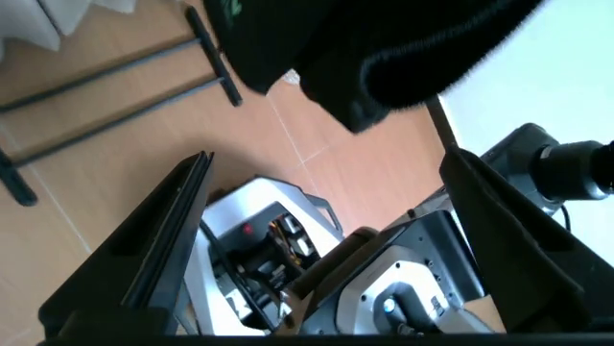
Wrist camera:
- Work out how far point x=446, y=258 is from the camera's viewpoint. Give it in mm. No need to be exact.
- around 427 mm
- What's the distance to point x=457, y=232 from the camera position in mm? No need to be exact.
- around 416 mm
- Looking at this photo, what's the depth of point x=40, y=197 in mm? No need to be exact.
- around 972 mm
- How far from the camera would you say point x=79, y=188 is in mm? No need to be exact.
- around 1017 mm
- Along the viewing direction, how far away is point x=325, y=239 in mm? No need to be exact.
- around 1107 mm
